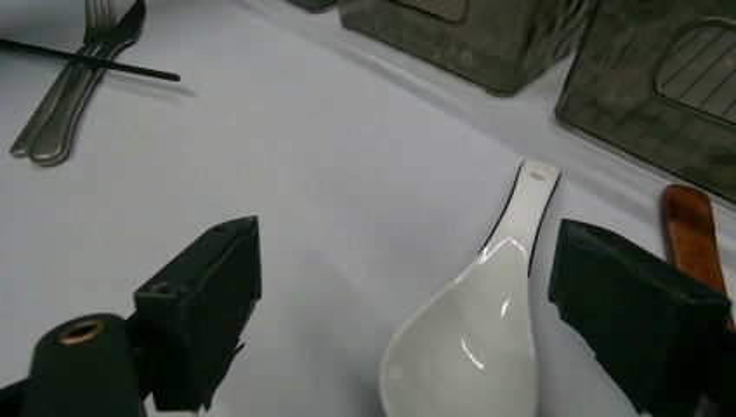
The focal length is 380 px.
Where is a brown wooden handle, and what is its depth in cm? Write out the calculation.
Pixel: (691, 244)
Edges: (667, 246), (713, 238)
Apparent size = √((713 - 667)² + (246 - 238)²) = 47 px
True size ≈ 1.7 cm
Depth = focal length × true size / apparent size = 380 × 1.7 / 47 = 13.7 cm
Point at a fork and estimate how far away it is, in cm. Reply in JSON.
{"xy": [101, 21], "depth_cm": 30.7}
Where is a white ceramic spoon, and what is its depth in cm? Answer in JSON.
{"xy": [459, 364], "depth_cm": 11.0}
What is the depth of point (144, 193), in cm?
18.3
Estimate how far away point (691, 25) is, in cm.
13.3
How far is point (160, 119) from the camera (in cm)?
22.3
